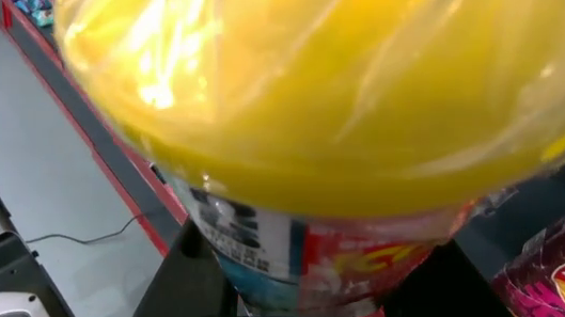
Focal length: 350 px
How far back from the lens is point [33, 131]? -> Approximately 60.6 inches
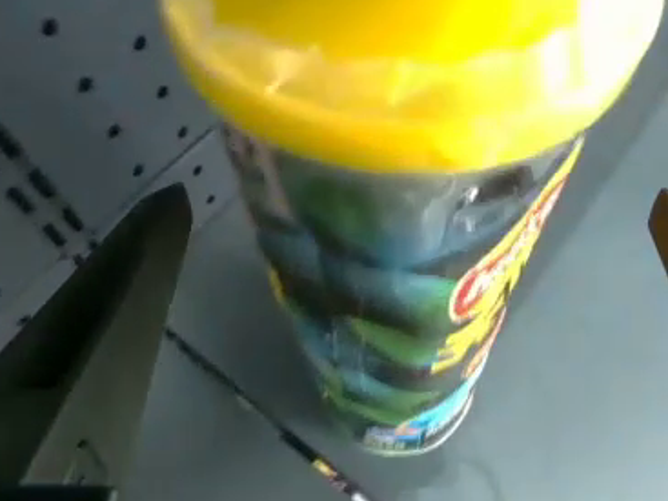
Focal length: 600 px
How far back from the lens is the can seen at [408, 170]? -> Approximately 3.1 inches
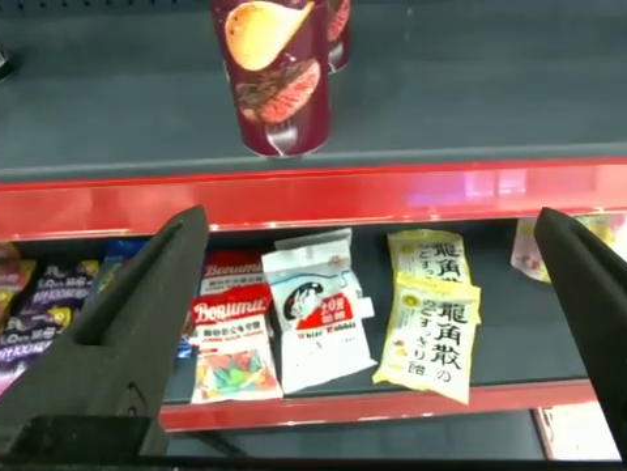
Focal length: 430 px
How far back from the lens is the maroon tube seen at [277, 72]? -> Approximately 9.9 inches
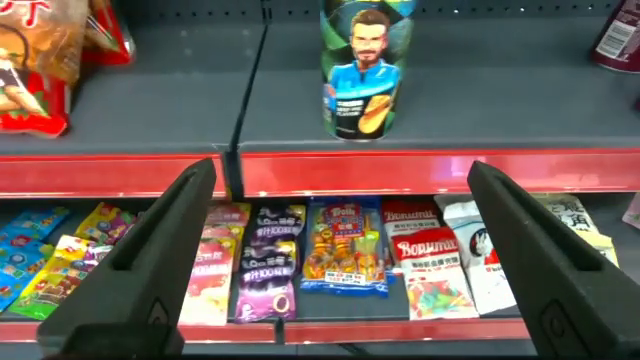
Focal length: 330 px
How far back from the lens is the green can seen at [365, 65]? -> Approximately 9.5 inches
